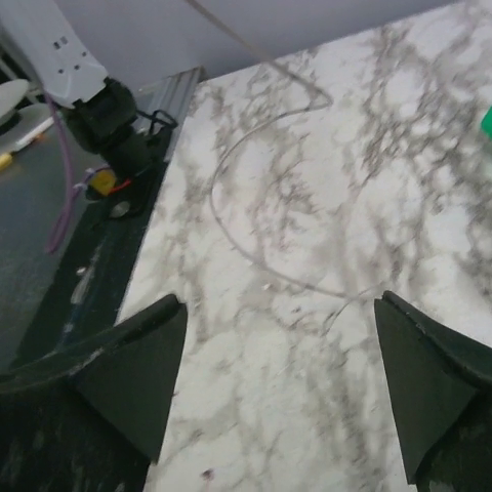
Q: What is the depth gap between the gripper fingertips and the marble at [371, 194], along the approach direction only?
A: The forward offset of the marble at [371, 194] from the gripper's fingertips along the gripper's axis is 25 centimetres.
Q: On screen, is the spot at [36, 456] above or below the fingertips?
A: In the photo, the spot at [36, 456] is below the fingertips.
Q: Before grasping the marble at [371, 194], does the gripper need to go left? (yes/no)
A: No.
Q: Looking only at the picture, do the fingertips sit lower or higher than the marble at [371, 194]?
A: In the picture, the fingertips appear lower than the marble at [371, 194].
